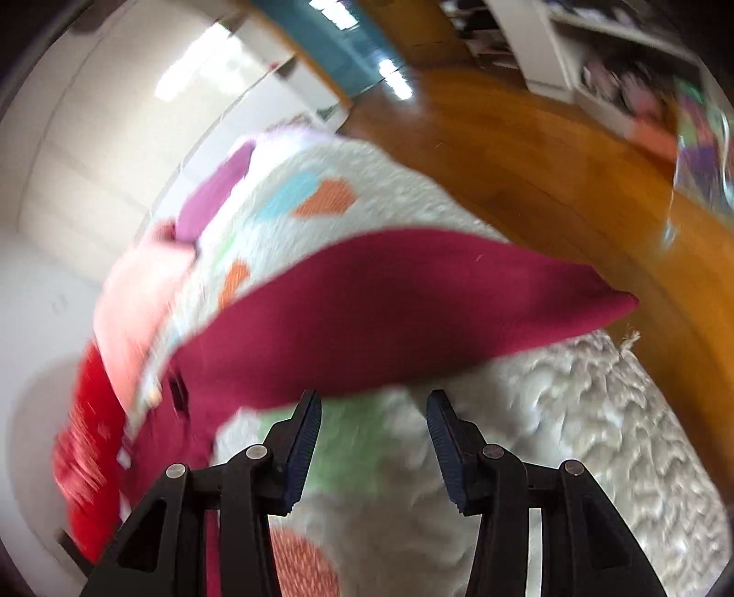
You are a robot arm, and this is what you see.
### Quick one: pixel (270, 206) or the wooden floor at (528, 152), which is farther out from the camera? Answer in a sentence.
Between the wooden floor at (528, 152) and pixel (270, 206), the greater distance from the camera belongs to the wooden floor at (528, 152).

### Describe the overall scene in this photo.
A dark red piece of fabric lies across a pale, textured quilted cover with colored patches, and two black gripper fingers reach in from the bottom edge. Pink, purple and bright red soft items are bunched up on the left. Beyond the cover there is a shiny brown wooden floor, with white shelving holding assorted items at the upper right.

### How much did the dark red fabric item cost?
The photo can't show its price.

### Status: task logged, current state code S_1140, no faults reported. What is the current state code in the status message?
The current state code is S_1140.

